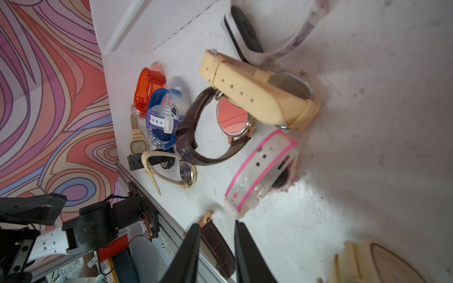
how much further does the gripper need to advance to be level with the cream-strap watch at (x=257, y=98)
In millimeters, please.
22 millimeters
how much further does the gripper need to advance to be level with the pink-edged watch at (x=260, y=172)
In millimeters, please.
17 millimeters
To point my fingers straight at the pink-edged watch at (x=260, y=172), up or down in my image?
Up
wrist camera: gripper needs up or down to point at the cream-strap watch at (x=257, y=98)?
Up
Which way, and how far, should the hand shift sideways to be centered on the cream-strap watch at (x=257, y=98) (millimeters)?
Right 19 millimeters
Lateral shift needed to align the end effector with the pink-edged watch at (x=260, y=172) (millimeters)?
Right 24 millimeters
